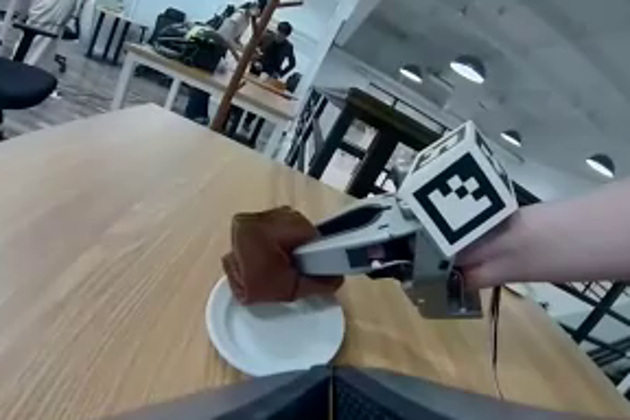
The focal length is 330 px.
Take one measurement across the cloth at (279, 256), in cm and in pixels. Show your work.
True size ≈ 8.4 cm
Edge pixels: (274, 209), (285, 300)
Size in the image = √((285 − 274)² + (300 − 209)²) = 92 px
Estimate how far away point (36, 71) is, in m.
1.21
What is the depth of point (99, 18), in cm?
409.7
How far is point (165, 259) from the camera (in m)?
0.30
